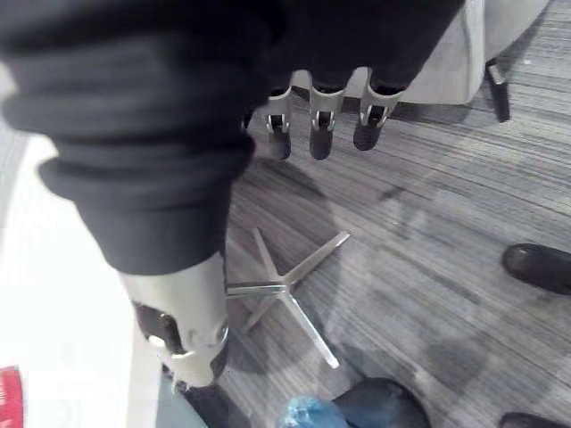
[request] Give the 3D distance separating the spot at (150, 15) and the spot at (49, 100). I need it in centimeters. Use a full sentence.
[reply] Going straight from the spot at (150, 15) to the spot at (49, 100) covers 2.0 cm.
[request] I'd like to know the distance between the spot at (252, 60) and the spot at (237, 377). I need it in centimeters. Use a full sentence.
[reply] From the spot at (252, 60) to the spot at (237, 377) it is 94.4 cm.
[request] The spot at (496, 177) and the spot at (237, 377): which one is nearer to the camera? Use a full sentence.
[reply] Of the two, the spot at (496, 177) and the spot at (237, 377), the one nearest the camera is the spot at (496, 177).
